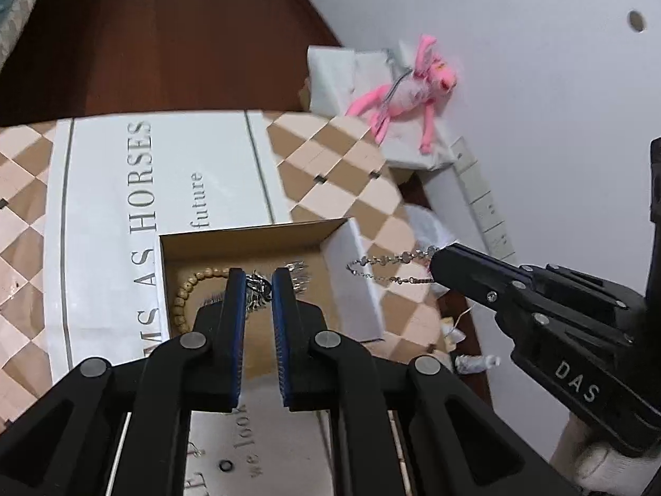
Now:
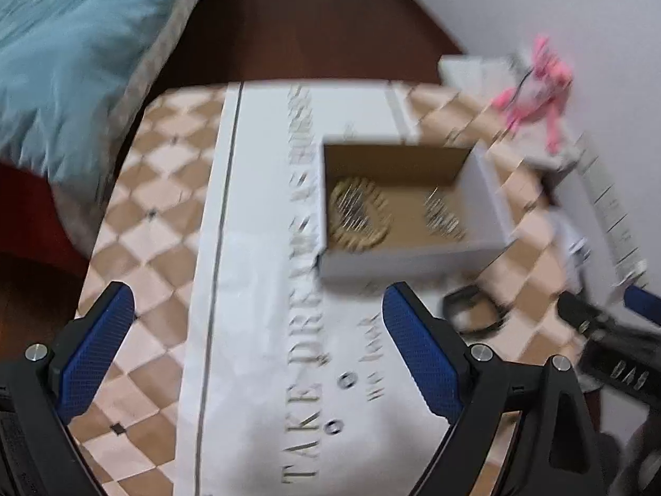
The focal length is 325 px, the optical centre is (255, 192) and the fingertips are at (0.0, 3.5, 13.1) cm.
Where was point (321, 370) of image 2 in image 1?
[200, 460]
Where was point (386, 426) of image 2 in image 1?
[273, 495]
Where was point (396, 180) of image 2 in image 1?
[249, 253]
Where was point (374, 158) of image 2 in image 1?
[221, 239]
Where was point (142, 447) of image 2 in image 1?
out of view
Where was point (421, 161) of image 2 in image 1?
[279, 236]
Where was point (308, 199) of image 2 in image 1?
[153, 284]
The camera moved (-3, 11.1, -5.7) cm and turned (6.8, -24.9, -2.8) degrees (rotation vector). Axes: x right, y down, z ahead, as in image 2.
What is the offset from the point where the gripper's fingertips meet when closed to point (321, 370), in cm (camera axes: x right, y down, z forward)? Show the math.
In image 1: (200, 460)
Lens distortion: too large to triangulate
Estimated depth ≈ 24.7 cm
Right of the camera ≈ 5.6 cm
Down from the camera ≈ 15.4 cm
Offset = (right, down, depth) - fingertips = (5.6, 15.4, 24.7) - (0.0, 3.5, 13.1) = (5.6, 11.9, 11.6) cm
Between the fingers? no
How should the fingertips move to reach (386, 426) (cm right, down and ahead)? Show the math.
In image 1: (273, 495)
Lens distortion: too large to triangulate
Estimated depth ≈ 20.7 cm
Right of the camera ≈ 11.2 cm
Down from the camera ≈ 20.0 cm
Offset = (right, down, depth) - fingertips = (11.2, 20.0, 20.7) - (0.0, 3.5, 13.1) = (11.2, 16.5, 7.6) cm
Between the fingers? no
